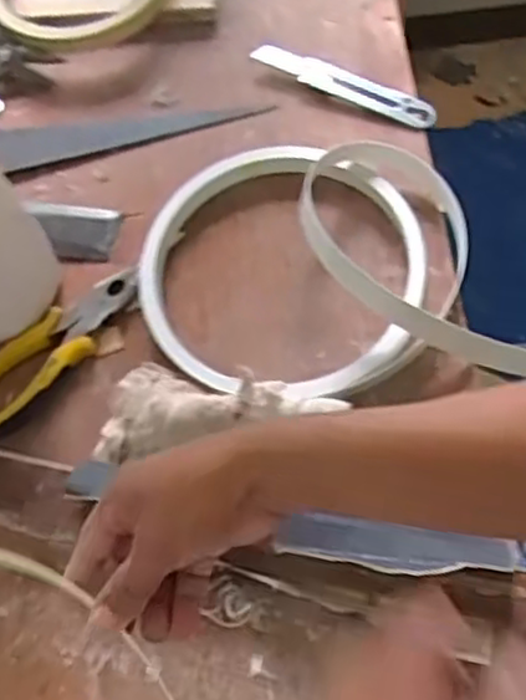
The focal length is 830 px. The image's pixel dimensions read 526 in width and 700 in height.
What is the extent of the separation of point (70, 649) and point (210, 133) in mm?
448

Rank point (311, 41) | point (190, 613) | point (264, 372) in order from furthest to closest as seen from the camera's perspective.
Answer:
point (311, 41) → point (264, 372) → point (190, 613)

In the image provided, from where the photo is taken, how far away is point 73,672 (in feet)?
1.992

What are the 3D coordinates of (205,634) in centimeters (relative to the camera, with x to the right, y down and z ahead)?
(-3.8, 19.4, 59.4)

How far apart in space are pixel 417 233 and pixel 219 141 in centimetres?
21.6

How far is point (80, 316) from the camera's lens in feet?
2.261

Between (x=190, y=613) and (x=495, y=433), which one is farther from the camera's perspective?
(x=190, y=613)

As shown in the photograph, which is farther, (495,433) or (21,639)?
(21,639)

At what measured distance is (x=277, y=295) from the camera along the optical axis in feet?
2.196

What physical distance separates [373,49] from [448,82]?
955 mm

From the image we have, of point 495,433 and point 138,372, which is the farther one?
point 138,372

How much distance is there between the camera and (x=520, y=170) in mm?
1564

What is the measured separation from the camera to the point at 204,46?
79.5 centimetres

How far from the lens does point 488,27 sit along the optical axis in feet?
5.346

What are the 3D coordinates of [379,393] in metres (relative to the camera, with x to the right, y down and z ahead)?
(0.089, 0.032, 0.628)

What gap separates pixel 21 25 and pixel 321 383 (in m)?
0.460

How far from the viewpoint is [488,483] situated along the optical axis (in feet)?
1.301

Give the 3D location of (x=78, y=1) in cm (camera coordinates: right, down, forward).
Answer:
(-19.5, -37.1, 87.4)

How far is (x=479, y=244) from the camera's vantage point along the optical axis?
4.953 feet

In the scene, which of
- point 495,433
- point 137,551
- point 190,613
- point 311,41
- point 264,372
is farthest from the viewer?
point 311,41

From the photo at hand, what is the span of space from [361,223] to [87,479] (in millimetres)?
297

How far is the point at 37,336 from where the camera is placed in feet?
2.256

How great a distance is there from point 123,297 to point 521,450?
39.8 cm
